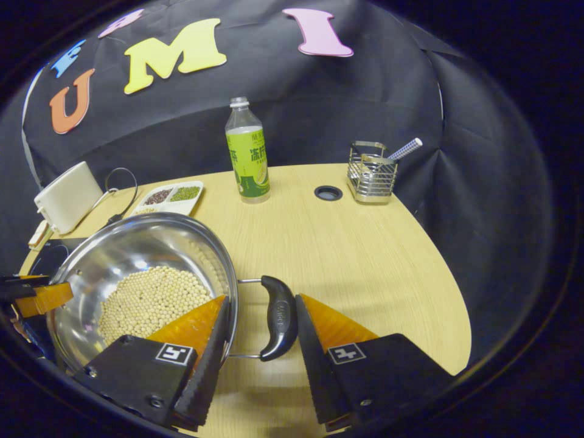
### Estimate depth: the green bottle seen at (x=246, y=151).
I'd estimate 29.5 cm.

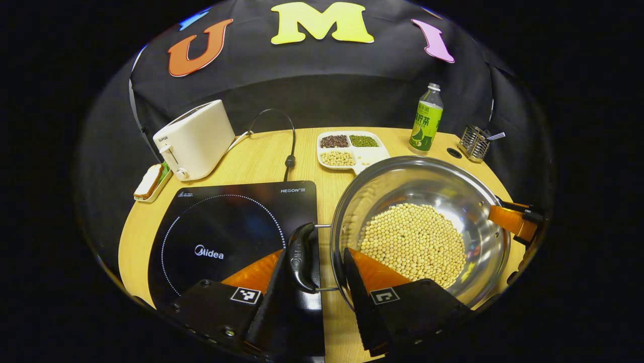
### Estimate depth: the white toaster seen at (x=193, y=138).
I'd estimate 23.3 cm.

